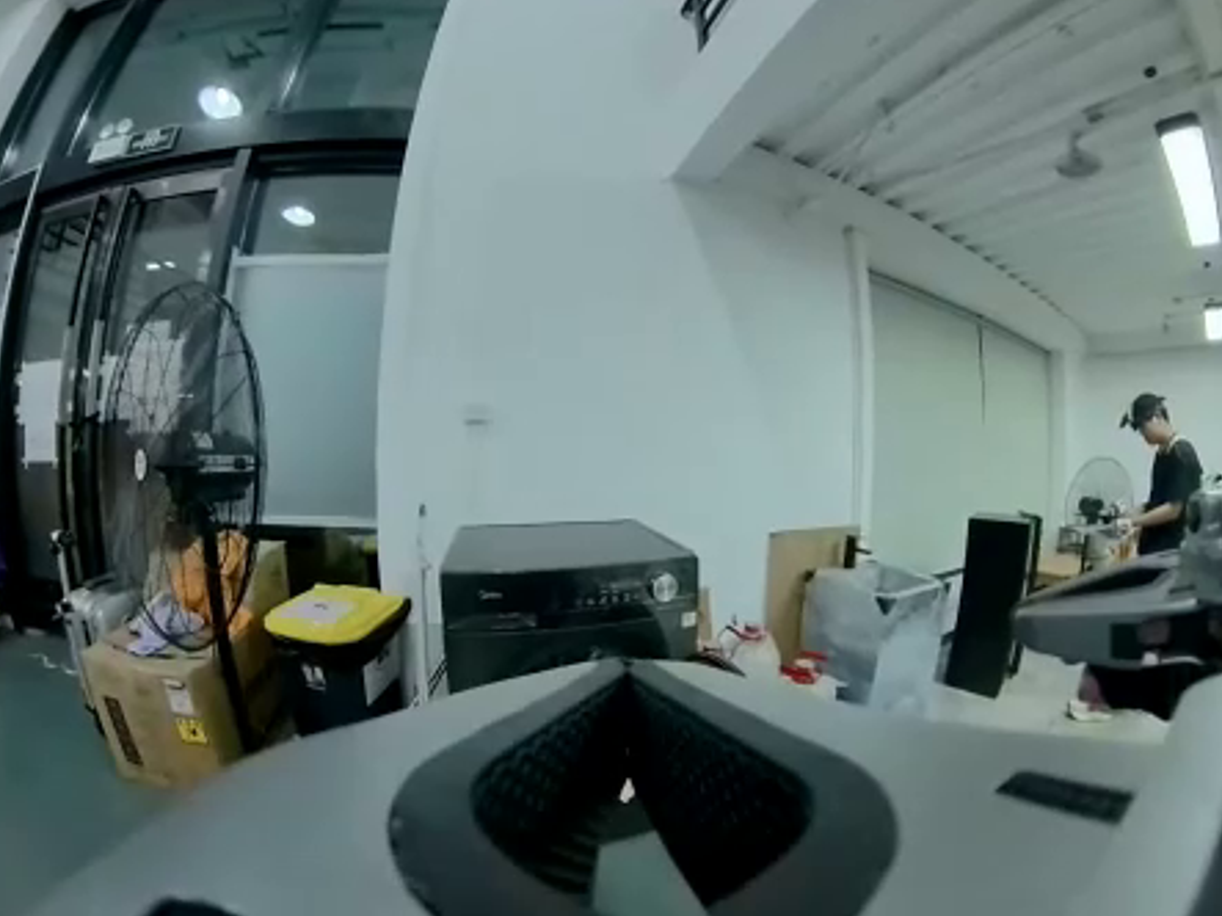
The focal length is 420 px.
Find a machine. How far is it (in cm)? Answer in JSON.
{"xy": [561, 586], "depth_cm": 86.4}
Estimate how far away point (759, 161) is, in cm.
180.2
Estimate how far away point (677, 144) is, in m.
1.642
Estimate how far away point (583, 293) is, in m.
1.635
